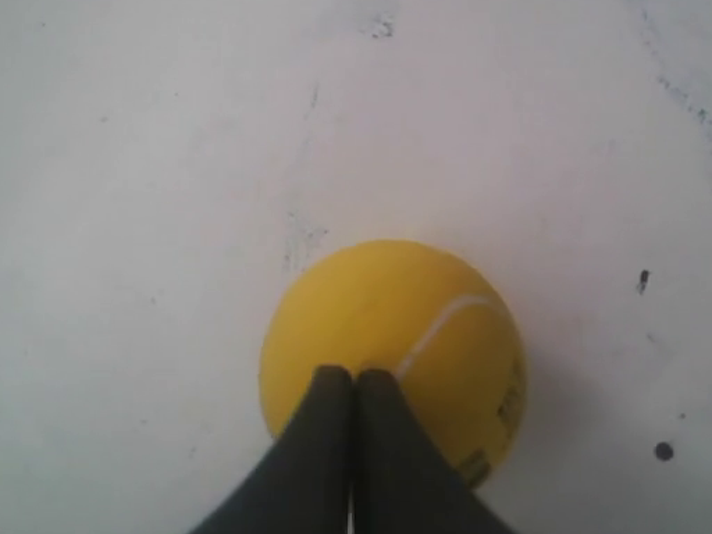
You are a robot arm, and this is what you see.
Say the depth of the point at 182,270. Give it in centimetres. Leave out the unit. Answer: 20.0
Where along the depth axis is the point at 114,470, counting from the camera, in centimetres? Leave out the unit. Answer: 20.7
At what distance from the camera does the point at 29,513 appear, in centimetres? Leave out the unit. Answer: 21.3
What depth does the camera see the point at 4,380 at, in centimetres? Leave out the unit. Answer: 21.4
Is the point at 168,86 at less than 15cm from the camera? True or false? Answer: False.
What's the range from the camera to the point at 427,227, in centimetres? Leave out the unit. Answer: 18.6
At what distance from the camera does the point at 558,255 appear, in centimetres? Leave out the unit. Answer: 17.9
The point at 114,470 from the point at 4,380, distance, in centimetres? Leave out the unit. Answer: 4.5
